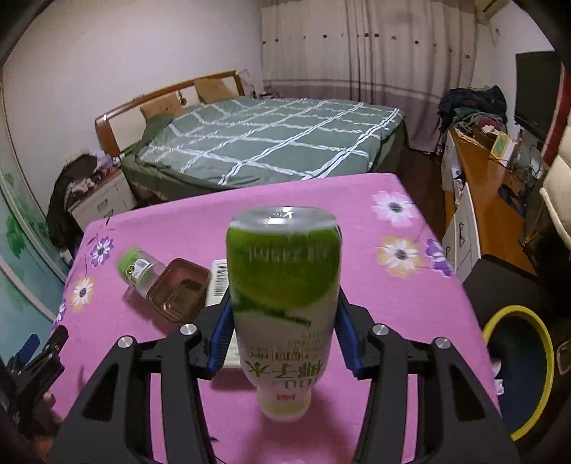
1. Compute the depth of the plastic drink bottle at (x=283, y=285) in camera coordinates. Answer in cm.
Maybe 7.9 cm.
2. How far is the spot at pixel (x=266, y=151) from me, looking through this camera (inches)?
38.0 in or so.
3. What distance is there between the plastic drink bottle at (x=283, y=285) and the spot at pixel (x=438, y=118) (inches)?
About 112.5 in apart.
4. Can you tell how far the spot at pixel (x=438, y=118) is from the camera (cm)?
Around 181.8 cm.
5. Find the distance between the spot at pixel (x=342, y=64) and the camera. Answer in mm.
2109 mm or so.
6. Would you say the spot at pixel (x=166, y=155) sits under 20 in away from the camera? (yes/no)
no
